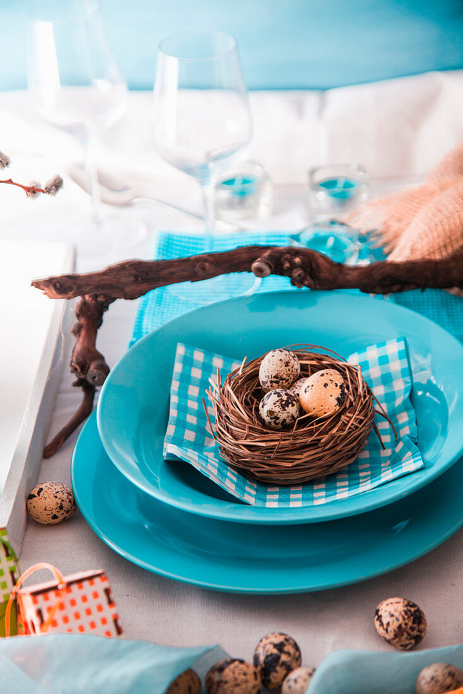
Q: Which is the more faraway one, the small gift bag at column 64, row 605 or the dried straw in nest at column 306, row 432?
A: dried straw in nest
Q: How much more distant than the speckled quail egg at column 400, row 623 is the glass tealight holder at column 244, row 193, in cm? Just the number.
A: 50.3
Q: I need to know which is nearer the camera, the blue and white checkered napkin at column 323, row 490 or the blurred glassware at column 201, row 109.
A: blue and white checkered napkin
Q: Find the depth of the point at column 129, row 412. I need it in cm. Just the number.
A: 65.2
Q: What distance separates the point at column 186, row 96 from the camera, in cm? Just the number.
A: 80.9
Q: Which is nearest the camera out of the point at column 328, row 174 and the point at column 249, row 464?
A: point at column 249, row 464
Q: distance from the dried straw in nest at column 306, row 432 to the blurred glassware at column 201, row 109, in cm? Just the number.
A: 31.8
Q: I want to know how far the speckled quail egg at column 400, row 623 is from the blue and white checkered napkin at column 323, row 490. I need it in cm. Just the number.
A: 9.7
